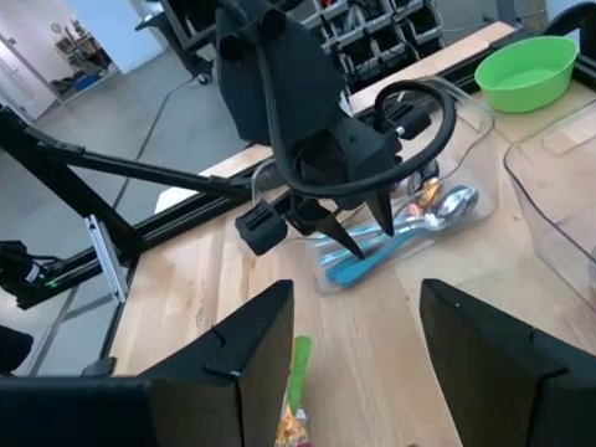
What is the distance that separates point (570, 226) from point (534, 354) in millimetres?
374

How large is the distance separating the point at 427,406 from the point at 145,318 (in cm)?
42.7

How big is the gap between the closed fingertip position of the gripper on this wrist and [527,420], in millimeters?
54

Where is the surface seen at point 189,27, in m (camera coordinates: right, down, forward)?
(-0.070, -0.126, 0.263)

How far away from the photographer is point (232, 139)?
9.489ft

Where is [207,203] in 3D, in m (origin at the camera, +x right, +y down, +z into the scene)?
(-0.157, -0.036, 0.713)

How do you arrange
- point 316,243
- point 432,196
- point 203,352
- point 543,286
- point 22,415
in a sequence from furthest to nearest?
point 316,243 → point 432,196 → point 543,286 → point 203,352 → point 22,415

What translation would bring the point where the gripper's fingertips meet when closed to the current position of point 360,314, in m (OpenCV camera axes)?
(0.050, 0.075, 0.306)

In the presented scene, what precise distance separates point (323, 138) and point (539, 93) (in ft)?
1.153

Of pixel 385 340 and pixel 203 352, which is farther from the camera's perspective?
pixel 385 340

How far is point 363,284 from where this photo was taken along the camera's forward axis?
17.33 inches

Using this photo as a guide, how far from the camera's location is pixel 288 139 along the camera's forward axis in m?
0.235

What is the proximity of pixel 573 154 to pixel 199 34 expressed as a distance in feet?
1.309

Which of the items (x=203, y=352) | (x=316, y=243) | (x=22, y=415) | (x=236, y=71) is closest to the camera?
(x=22, y=415)

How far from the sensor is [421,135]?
578mm

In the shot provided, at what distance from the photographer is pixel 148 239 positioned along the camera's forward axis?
727 mm

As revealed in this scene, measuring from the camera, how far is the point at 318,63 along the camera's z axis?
219 millimetres

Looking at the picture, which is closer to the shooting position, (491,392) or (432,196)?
(491,392)

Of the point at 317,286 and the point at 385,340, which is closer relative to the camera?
the point at 385,340

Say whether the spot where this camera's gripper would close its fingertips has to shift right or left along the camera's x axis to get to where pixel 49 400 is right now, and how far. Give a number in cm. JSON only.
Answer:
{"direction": "left", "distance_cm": 3.8}

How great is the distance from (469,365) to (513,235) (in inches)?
14.26

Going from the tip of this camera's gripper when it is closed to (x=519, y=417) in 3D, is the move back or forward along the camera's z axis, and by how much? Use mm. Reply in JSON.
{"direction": "back", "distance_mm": 47}

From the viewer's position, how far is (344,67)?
6.981 feet

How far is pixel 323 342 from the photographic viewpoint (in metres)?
0.414

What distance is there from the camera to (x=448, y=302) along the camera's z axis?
8.6 centimetres

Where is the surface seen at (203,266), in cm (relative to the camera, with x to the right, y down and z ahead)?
(-14.3, 6.5, 61.7)

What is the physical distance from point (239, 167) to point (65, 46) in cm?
514.4
